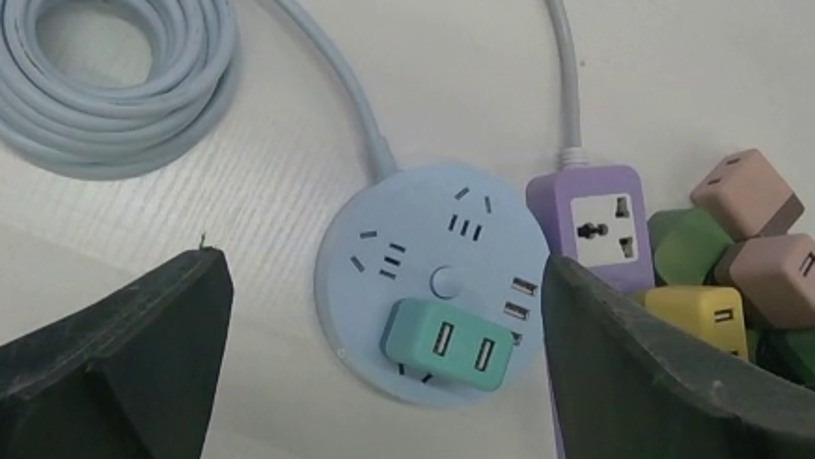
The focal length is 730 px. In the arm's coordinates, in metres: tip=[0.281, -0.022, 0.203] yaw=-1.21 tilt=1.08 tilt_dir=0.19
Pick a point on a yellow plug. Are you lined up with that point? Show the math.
Yellow plug: at (707, 312)
Where the gripper would land if it went straight down: (276, 285)
Error right in the image: about 0.174 m
Error up in the image: about -0.011 m
Image right, in the arm's axes = (cos(yaw), sin(yaw)) = (cos(-1.21), sin(-1.21)) = (0.353, -0.936)
Image up, in the arm's axes = (-sin(yaw), cos(yaw)) = (0.936, 0.353)
Move = error right * image right + error up * image up = 0.174 * (0.353, -0.936) + (-0.011) * (0.936, 0.353) = (0.051, -0.167) m
Target = tip + move = (0.281, -0.022) + (0.051, -0.167) = (0.332, -0.189) m
Distance to move = sqrt(0.051^2 + (-0.167)^2) = 0.175 m
Lined up (within 0.02 m)? 0.175 >= 0.02, so no
